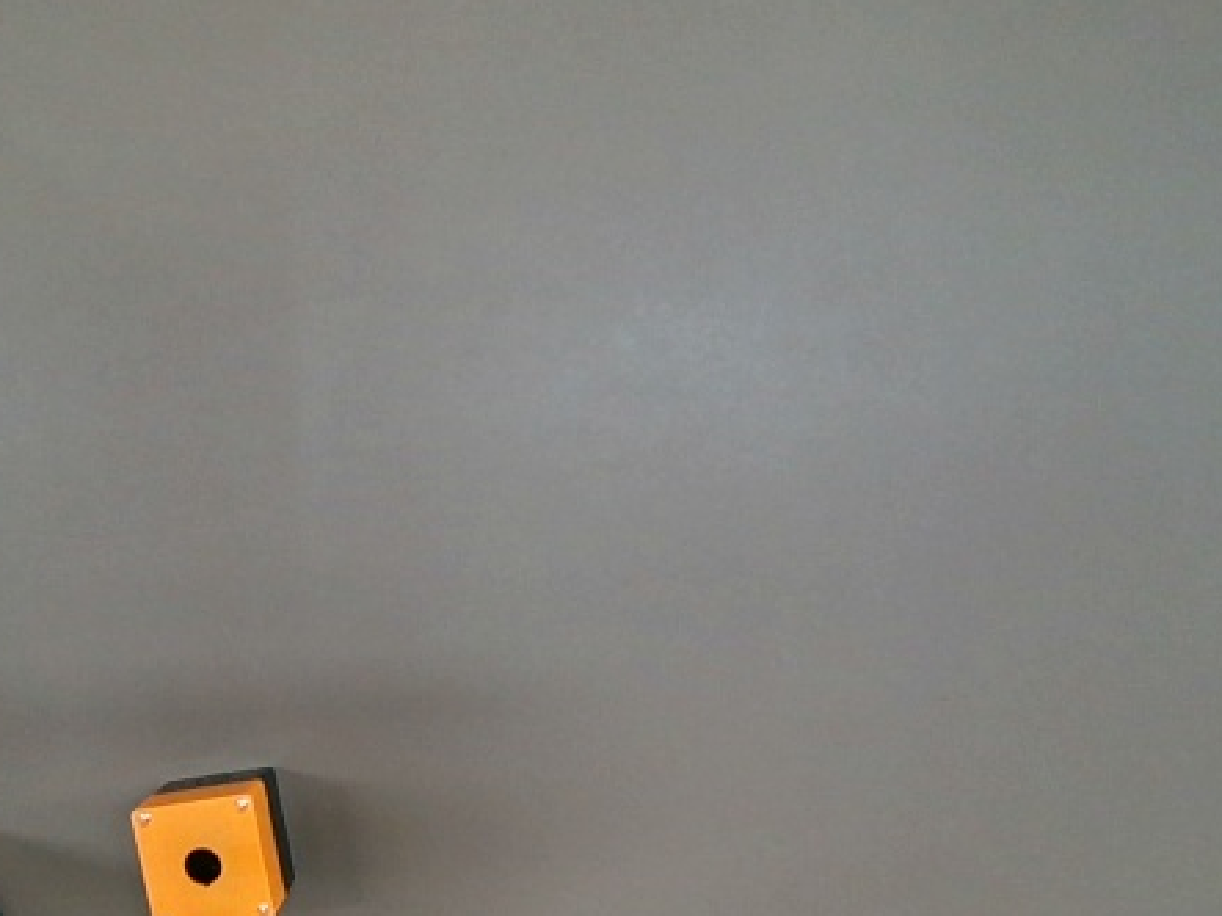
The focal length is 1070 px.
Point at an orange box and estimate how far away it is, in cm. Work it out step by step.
Pixel: (216, 853)
Opposite edges: (140, 867), (284, 840)
Size in pixels = sqrt((284 - 140)**2 + (867 - 840)**2) = 147 px
Physical size ~ 8.3 cm
Depth = focal length * physical size / size in pixels = 1070 * 8.3 / 147 = 60.4 cm
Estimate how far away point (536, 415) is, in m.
0.637
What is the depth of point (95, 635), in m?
0.660
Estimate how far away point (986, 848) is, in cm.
66.3
